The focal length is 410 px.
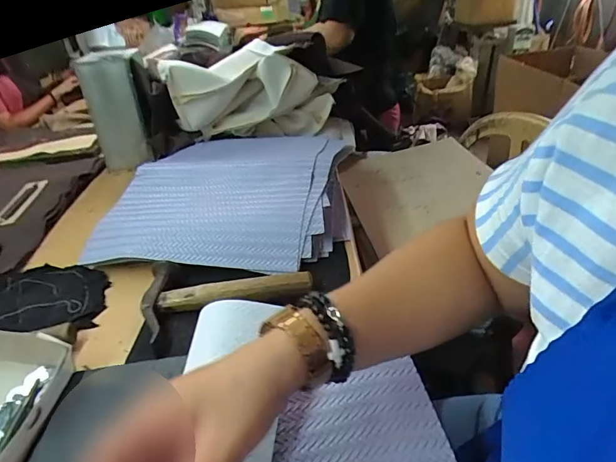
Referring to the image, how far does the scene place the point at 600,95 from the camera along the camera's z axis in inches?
7.13

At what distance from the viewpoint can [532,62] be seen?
1896mm

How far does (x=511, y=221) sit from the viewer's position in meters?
0.24

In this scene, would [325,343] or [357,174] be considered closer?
[325,343]

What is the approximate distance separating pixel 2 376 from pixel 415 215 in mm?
659

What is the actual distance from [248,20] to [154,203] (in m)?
1.36

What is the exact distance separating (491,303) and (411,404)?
107 millimetres

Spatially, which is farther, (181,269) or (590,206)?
(181,269)

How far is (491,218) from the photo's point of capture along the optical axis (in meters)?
0.27

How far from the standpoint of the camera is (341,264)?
1.807 ft

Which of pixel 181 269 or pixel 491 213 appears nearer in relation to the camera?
pixel 491 213

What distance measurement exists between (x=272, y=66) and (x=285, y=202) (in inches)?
13.28

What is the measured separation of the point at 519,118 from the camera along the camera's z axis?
2.895 ft

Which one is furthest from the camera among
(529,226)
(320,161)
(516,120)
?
(516,120)

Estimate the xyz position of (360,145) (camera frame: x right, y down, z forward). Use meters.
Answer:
(0.139, -0.224, 1.086)

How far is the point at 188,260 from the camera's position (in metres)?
0.54

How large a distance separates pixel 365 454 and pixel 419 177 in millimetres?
653

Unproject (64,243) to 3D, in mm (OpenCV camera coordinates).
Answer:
(-436, 22, 740)

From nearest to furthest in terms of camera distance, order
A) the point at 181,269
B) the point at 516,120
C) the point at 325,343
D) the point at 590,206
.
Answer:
1. the point at 590,206
2. the point at 325,343
3. the point at 181,269
4. the point at 516,120

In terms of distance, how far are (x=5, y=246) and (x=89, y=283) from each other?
215 millimetres

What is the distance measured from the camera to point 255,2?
157.1 centimetres

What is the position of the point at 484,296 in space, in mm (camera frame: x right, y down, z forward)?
(147, 54, 345)

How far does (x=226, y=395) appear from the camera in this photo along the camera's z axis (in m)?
0.24
